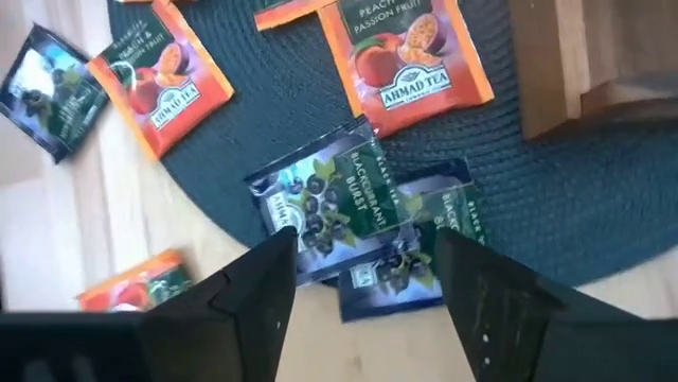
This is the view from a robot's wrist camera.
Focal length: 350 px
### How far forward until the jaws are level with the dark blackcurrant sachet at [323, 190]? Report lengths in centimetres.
Around 6.7 cm forward.

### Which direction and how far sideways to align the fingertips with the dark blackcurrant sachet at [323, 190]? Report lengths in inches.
Probably 0.8 in to the left.

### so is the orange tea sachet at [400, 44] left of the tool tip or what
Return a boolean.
false

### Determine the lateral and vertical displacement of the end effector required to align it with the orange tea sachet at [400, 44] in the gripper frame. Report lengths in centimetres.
Go 1.9 cm to the right and 6.4 cm up.

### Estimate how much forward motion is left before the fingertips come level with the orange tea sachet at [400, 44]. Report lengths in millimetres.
I'd say 88 mm.

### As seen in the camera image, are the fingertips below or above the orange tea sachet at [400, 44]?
The fingertips appear below the orange tea sachet at [400, 44] in the camera image.

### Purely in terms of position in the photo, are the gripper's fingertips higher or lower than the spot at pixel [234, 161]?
In the photo, the gripper's fingertips appear lower than the spot at pixel [234, 161].

